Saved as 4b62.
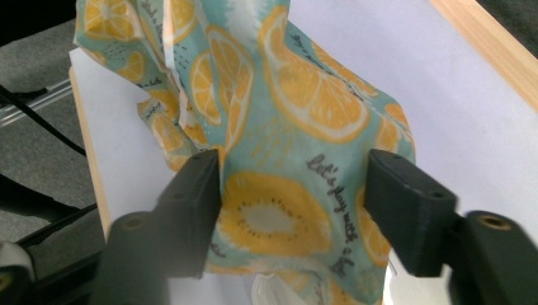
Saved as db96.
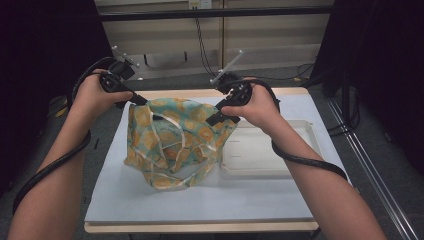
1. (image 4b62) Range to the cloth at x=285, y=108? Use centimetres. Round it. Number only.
9
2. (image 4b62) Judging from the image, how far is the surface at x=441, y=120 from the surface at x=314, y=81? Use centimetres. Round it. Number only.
30
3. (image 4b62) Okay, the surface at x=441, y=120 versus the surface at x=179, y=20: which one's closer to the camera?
surface at x=179, y=20
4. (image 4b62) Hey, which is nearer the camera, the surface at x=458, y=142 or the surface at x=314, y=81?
surface at x=314, y=81
